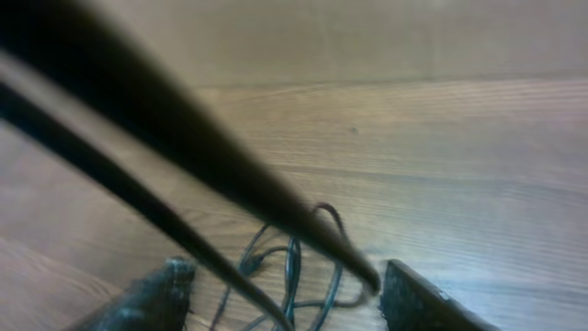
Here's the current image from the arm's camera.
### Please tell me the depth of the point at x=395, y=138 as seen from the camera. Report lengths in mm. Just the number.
390

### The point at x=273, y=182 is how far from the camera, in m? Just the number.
0.414

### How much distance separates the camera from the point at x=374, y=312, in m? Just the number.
0.286

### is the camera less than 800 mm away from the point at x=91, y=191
Yes

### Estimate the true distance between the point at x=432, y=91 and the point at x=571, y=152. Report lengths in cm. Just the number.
16.7

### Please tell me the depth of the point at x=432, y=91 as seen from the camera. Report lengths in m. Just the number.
0.412

